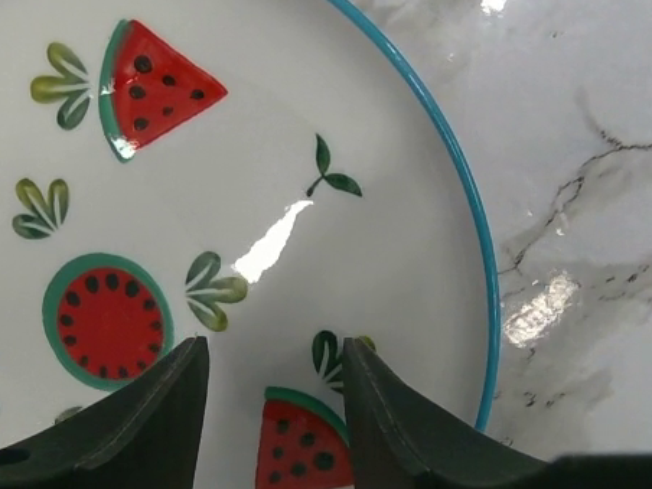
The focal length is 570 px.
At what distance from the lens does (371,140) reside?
0.494ft

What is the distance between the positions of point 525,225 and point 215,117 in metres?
0.09

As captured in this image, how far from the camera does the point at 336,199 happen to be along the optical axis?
0.15 m

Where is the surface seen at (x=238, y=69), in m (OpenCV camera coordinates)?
(-0.024, -0.047, 0.153)

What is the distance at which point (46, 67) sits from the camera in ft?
0.52

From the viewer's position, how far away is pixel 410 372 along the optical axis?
15.4cm

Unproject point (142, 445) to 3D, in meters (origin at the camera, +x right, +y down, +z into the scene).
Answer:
(-0.028, 0.030, 0.081)

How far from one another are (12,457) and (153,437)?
2.2 cm

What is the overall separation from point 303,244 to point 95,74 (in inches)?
2.93

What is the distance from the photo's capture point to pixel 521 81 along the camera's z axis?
0.510 feet

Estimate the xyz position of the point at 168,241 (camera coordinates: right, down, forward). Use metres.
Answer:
(-0.045, -0.001, 0.159)

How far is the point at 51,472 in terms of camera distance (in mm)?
63

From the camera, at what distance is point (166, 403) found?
0.324ft

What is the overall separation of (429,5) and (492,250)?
6.8 centimetres

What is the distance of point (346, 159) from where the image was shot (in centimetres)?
15.2

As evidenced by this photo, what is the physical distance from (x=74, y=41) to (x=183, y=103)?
3.5 cm

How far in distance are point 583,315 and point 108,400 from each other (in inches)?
5.02

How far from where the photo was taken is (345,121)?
151 millimetres
